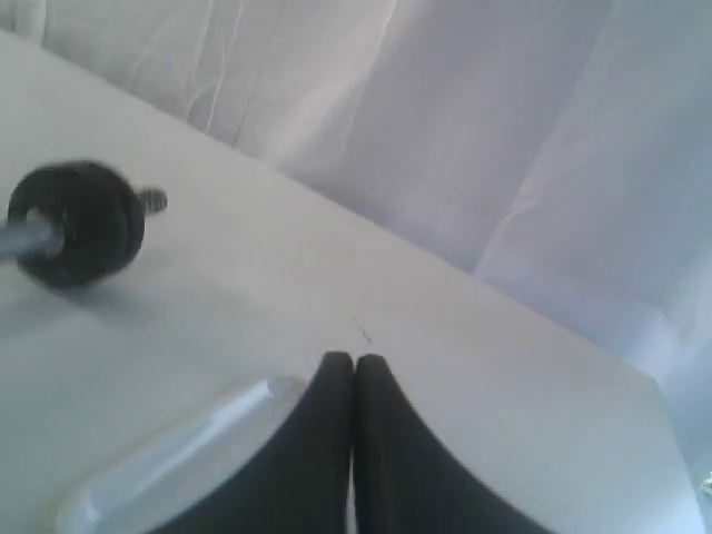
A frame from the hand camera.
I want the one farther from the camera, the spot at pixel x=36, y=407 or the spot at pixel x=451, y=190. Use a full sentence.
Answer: Measured from the camera, the farther of the spot at pixel x=36, y=407 and the spot at pixel x=451, y=190 is the spot at pixel x=451, y=190.
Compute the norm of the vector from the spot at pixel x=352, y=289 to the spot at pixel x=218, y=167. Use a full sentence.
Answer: The direct distance between the spot at pixel x=352, y=289 and the spot at pixel x=218, y=167 works out to 282 mm.
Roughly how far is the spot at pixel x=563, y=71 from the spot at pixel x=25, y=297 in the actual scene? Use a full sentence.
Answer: The distance of the spot at pixel x=563, y=71 from the spot at pixel x=25, y=297 is about 588 mm.
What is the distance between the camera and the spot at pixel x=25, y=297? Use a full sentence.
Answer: Measured from the camera, the spot at pixel x=25, y=297 is 396 mm away.
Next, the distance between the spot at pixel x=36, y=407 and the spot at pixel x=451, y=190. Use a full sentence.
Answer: The distance from the spot at pixel x=36, y=407 to the spot at pixel x=451, y=190 is 540 mm.
